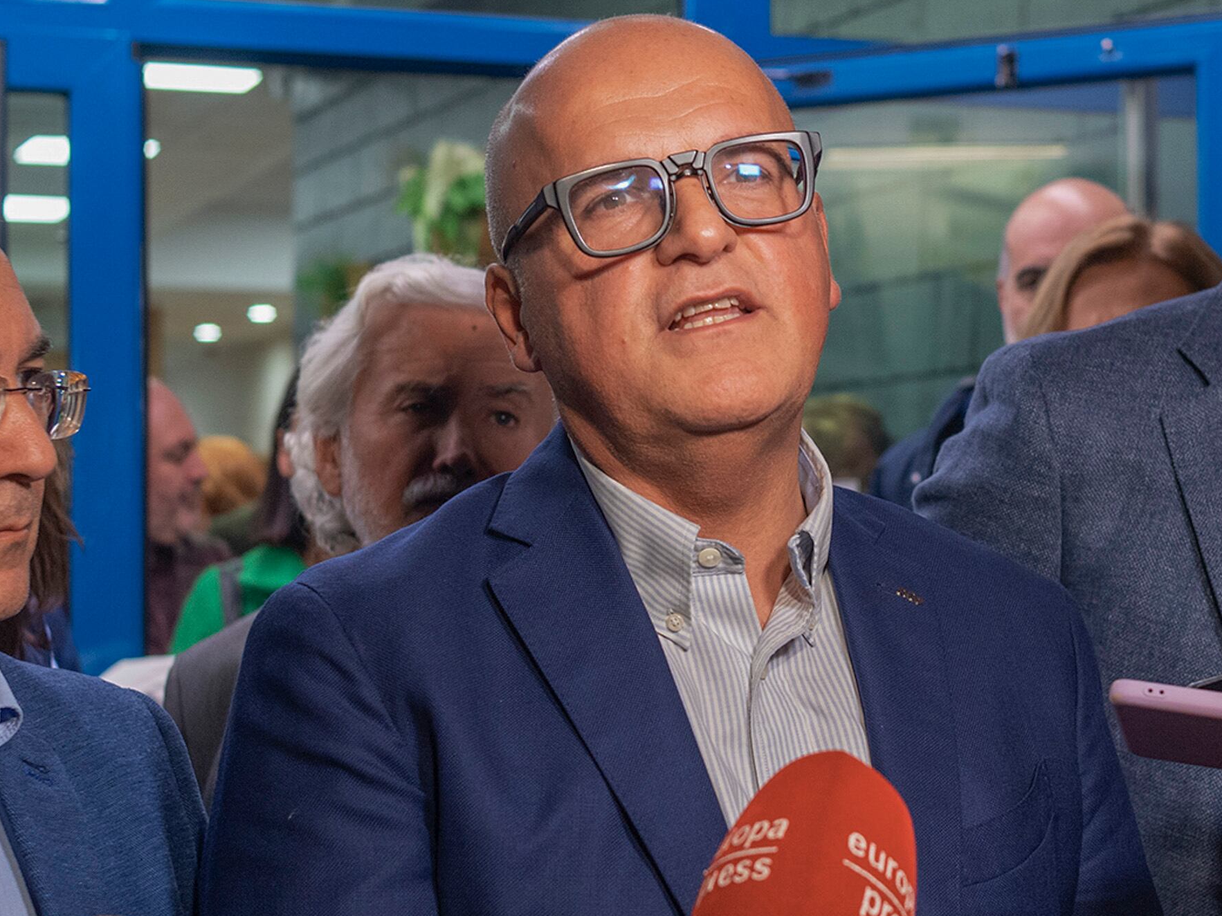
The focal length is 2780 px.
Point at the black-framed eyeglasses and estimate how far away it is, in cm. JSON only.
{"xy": [652, 191], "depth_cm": 122.4}
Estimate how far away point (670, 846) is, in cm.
114.1
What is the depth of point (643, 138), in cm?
122.3
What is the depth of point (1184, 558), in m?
1.390
